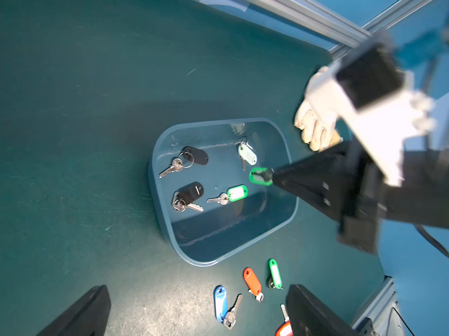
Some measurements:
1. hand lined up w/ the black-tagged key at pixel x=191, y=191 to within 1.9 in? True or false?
false
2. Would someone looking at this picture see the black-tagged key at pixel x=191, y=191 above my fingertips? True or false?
true
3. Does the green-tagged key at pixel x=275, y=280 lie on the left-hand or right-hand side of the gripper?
right
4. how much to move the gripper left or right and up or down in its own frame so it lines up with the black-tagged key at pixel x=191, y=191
left 0.011 m, down 0.062 m
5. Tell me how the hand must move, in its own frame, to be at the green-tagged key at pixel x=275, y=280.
right 0.142 m, down 0.229 m, forward 0.167 m
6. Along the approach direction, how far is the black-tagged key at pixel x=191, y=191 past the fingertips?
0.185 m
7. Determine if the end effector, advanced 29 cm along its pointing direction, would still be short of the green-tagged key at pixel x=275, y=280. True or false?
false
